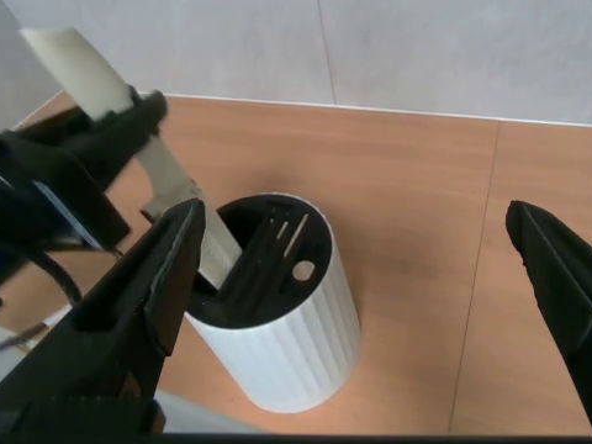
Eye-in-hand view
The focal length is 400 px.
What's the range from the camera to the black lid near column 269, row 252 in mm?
371 mm
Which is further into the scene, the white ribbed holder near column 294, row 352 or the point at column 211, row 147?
the point at column 211, row 147
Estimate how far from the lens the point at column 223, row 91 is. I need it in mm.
854 mm
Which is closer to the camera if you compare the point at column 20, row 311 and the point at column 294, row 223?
the point at column 294, row 223
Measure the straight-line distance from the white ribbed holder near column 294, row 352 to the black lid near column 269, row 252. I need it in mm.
93 mm
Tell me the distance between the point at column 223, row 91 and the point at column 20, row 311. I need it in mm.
537 mm
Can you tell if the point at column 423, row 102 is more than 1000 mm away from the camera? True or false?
false
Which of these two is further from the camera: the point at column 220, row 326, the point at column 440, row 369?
the point at column 440, row 369
